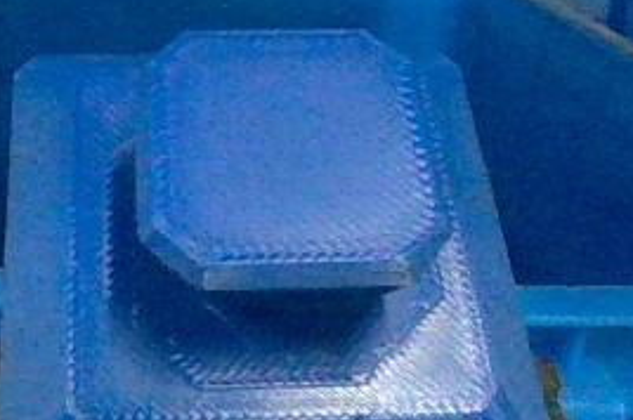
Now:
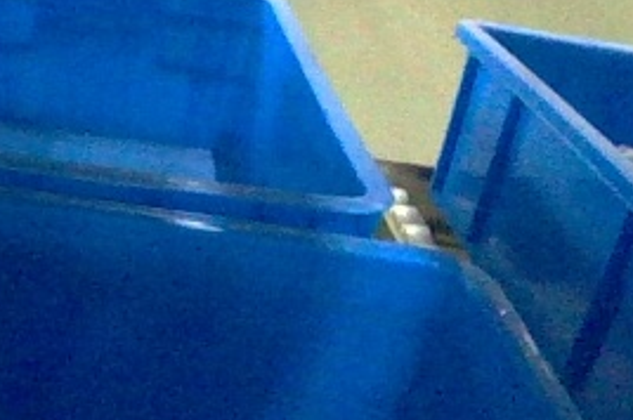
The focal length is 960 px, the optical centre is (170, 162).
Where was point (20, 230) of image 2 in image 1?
out of view
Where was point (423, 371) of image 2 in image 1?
[458, 44]
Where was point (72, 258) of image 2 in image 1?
out of view
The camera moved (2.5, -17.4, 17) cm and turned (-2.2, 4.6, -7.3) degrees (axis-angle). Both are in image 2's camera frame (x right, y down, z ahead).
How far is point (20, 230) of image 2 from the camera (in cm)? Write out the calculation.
Same point in image 1: out of view, so can't triangulate
Depth by eye ≈ 42.5 cm
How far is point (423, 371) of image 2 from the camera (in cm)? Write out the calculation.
Same point in image 1: (458, 44)
Lens distortion: small
Without the rotation = (458, 44) rotated by (2.2, -4.6, 7.3) degrees = (392, 42)
Shift in y = 42 - 371 = -329 px
Pixels from centre = 42 - 162 = -120 px
Depth = (focal length · move down - pixels from centre · move ahead) / shift = (960 · (-17.4) - (-120) · 17) / (-329) = (-16704 - (-2040)) / (-329) = -14664 / (-329) = 44.6 cm
